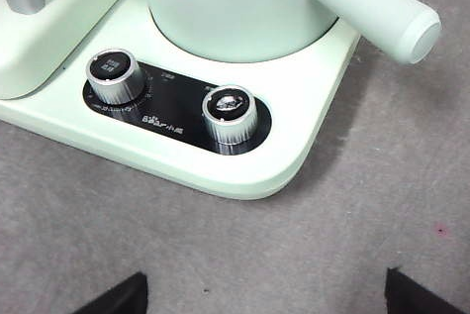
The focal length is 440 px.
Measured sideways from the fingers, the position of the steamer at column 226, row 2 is 0.9 inches to the left.
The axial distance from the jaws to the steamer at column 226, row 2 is 7.6 inches.
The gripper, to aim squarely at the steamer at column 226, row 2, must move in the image up.
